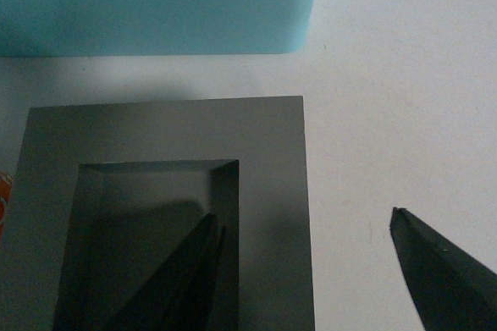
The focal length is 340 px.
The gray cube at 271,132 lies ahead of the gripper tips, along the gripper axis, by 0.012 m.
In the plane normal to the approach direction, the tool must move to align with the gray cube at 271,132 by 0.005 m left and 0.023 m up.
